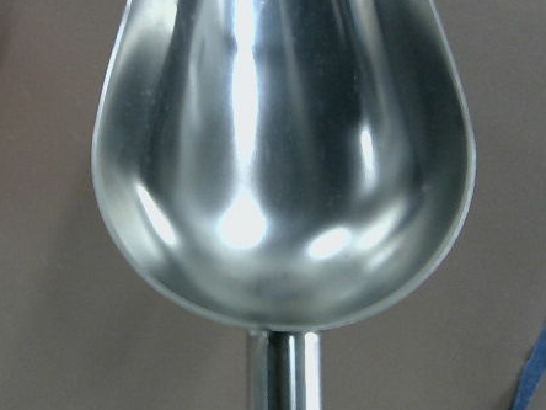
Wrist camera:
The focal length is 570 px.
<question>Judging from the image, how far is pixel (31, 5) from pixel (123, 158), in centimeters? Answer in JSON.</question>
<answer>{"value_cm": 21.3}</answer>
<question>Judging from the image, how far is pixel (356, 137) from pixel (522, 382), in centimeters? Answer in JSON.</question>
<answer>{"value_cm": 20.4}</answer>
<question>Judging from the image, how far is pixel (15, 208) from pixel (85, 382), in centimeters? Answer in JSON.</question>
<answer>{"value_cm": 10.8}</answer>
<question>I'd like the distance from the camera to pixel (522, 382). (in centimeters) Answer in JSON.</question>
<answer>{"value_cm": 31.1}</answer>
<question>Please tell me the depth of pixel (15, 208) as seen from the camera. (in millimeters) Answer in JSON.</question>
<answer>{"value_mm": 325}</answer>
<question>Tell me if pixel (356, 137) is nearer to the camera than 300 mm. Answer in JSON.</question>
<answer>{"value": true}</answer>
